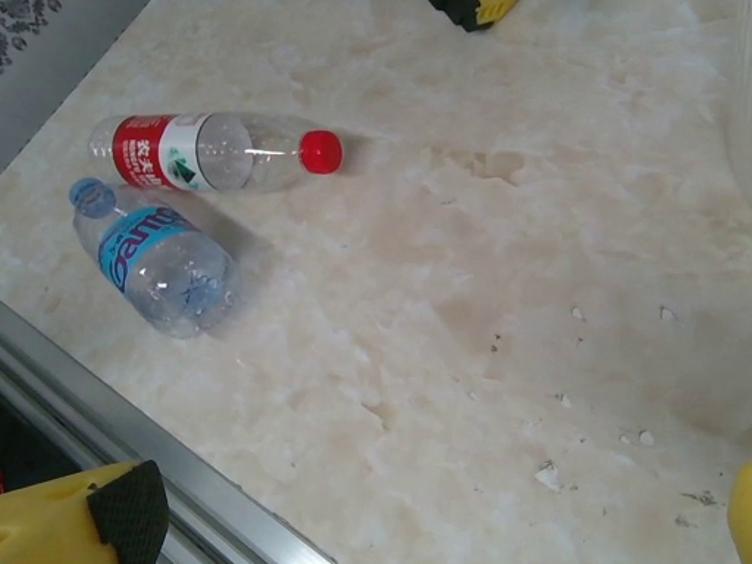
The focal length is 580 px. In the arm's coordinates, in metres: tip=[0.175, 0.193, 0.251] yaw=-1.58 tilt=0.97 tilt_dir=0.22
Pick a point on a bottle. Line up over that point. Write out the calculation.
Bottle: pixel (174, 273)
Going straight down, the gripper lands at: (588, 549)
Error right in the picture ≈ -0.247 m
Error up in the picture ≈ 0.167 m
Picture right, in the arm's axes = (cos(yaw), sin(yaw)) = (cos(-1.58), sin(-1.58)) = (-0.009, -1.000)
Picture up, in the arm's axes = (-sin(yaw), cos(yaw)) = (1.000, -0.009)
Move = error right * picture right + error up * picture up = -0.247 * (-0.009, -1.000) + 0.167 * (1.000, -0.009) = (0.169, 0.245) m
New position = tip + move = (0.175, 0.193) + (0.169, 0.245) = (0.344, 0.438) m
Distance to move = sqrt(0.169^2 + 0.245^2) = 0.298 m
Lined up already (within 0.02 m)? 0.298 >= 0.02, so no
